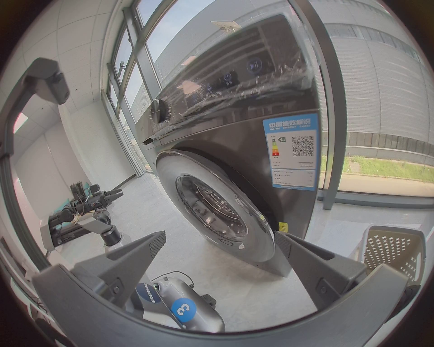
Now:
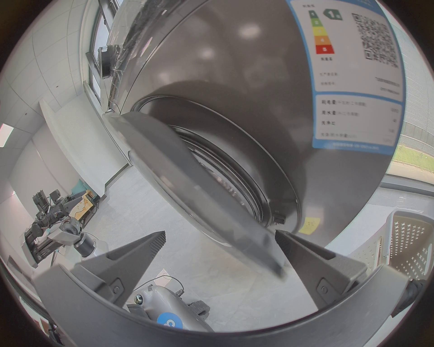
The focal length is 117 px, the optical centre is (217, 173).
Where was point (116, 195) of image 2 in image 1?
[122, 203]
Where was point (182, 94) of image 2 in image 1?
[216, 155]
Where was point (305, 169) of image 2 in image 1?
[272, 195]
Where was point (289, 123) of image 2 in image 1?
[262, 177]
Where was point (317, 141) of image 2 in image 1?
[274, 185]
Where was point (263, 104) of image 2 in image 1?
[252, 169]
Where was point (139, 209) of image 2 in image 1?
[145, 219]
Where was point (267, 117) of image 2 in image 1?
[254, 174]
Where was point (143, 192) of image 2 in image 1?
[150, 204]
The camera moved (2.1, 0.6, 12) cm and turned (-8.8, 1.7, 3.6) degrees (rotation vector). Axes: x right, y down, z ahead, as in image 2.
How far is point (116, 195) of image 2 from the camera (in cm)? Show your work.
Match in image 1: (122, 203)
Lens distortion: too large to triangulate
Estimated depth ≈ 182.2 cm
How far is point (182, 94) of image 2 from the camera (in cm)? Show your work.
Match in image 1: (216, 155)
Lens distortion: too large to triangulate
Estimated depth ≈ 9.2 cm
